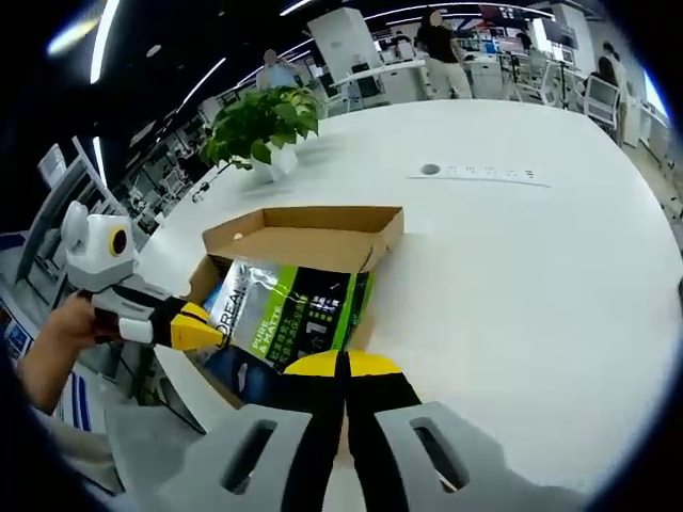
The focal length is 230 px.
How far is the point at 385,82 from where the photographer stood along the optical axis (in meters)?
2.305

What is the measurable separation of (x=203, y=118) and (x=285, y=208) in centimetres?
674.4

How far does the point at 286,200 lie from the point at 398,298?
396mm

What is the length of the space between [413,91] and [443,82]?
1.410 feet

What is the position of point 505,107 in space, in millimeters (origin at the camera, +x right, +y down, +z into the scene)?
(576, -515, 512)

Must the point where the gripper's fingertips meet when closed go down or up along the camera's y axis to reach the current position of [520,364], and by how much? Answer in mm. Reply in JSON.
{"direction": "down", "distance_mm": 61}

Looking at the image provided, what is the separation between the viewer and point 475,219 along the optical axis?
29.6 centimetres

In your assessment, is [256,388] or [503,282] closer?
[256,388]

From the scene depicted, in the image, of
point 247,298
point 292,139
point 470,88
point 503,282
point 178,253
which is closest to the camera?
point 247,298

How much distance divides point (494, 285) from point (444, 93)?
2.958 metres

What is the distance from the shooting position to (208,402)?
25.3cm

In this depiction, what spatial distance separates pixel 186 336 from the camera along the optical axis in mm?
143

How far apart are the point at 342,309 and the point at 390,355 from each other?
0.130 m

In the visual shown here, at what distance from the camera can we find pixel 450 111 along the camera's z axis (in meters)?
0.587

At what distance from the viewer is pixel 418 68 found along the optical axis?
7.297ft

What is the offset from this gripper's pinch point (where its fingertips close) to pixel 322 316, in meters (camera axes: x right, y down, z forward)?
(-0.024, -0.014, 0.013)

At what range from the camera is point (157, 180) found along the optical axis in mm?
4217

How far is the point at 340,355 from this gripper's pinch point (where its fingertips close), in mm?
26

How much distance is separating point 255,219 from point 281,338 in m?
0.348

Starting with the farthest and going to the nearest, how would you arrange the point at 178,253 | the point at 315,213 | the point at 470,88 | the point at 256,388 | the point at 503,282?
the point at 470,88
the point at 178,253
the point at 315,213
the point at 503,282
the point at 256,388

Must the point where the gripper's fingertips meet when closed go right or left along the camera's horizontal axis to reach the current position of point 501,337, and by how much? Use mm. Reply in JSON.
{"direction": "right", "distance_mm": 159}

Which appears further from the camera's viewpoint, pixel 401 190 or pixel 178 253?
pixel 178 253

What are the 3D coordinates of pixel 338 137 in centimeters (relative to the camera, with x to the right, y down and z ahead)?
(-1.4, -41.0, 72.6)

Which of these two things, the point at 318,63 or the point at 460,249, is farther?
the point at 318,63

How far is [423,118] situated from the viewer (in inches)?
23.80

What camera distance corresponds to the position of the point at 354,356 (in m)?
0.098

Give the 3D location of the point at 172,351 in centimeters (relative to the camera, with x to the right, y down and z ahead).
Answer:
(-37.7, 22.0, 35.6)
